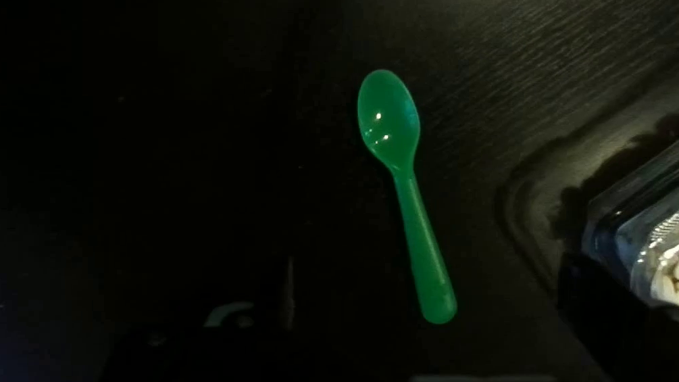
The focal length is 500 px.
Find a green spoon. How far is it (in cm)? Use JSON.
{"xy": [416, 216], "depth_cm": 29.4}
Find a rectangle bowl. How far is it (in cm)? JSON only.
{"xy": [611, 234], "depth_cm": 27.8}
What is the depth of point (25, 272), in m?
0.311
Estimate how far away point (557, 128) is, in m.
0.283
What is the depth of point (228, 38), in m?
0.273
